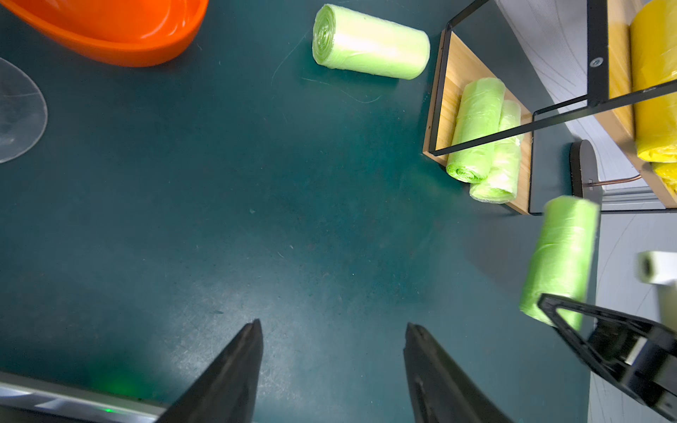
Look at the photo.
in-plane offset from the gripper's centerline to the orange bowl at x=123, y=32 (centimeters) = 15.2 to the left, 11.5 up
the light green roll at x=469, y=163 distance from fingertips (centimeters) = 28.9
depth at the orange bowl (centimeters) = 17.0
